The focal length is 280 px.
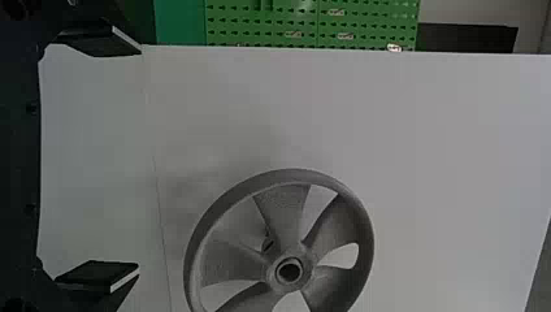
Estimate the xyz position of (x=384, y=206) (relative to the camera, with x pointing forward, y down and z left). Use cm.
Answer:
(52.0, 8.9, -20.3)

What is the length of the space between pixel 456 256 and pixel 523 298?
0.234 meters

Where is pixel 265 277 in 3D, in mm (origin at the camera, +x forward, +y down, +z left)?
(385, 165, 12)

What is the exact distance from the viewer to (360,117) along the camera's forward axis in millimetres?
470

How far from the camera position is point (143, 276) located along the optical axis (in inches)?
19.18

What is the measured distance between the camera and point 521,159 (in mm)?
542

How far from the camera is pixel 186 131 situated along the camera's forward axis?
43.5 centimetres

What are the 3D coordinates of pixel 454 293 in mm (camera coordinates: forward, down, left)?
(605, 295, -391)

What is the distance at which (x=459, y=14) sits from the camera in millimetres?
1374

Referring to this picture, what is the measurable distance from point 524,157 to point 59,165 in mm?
823

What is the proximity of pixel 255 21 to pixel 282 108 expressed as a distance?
0.894m

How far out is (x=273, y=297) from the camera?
0.406 metres

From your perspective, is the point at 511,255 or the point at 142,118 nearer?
the point at 142,118

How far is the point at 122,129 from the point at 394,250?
1.747 ft

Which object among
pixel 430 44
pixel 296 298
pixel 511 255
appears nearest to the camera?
pixel 296 298

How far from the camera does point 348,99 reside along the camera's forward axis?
0.459 m

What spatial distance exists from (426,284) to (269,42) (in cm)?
104.7

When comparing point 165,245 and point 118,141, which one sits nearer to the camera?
point 118,141

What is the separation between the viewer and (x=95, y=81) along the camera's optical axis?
400 mm

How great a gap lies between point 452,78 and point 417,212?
0.820 ft

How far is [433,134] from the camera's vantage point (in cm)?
49.8

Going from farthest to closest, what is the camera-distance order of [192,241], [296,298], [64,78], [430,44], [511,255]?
[430,44] → [511,255] → [296,298] → [64,78] → [192,241]

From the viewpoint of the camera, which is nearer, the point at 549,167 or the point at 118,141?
the point at 118,141
